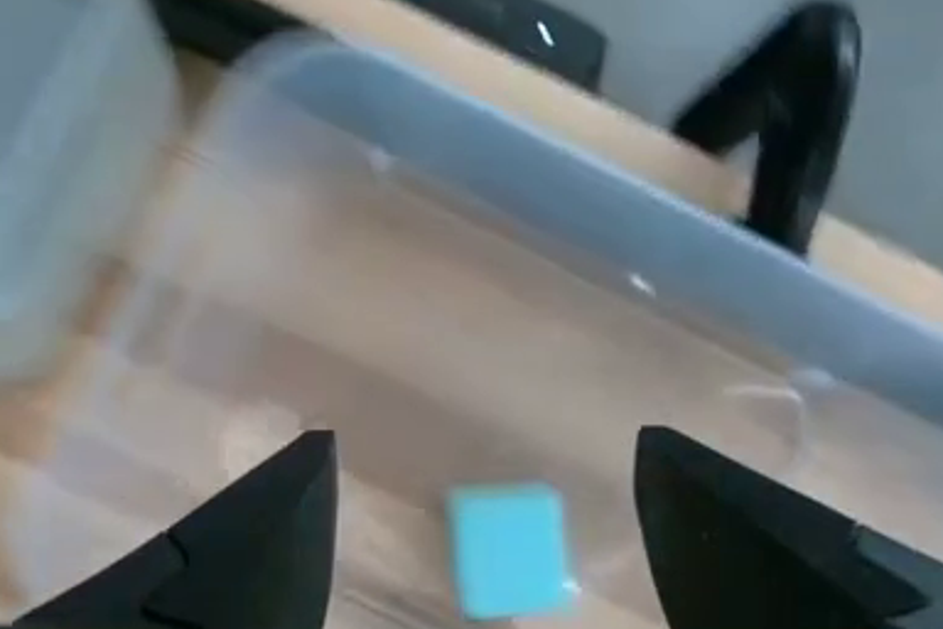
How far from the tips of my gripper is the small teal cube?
Approx. 11.5 cm.

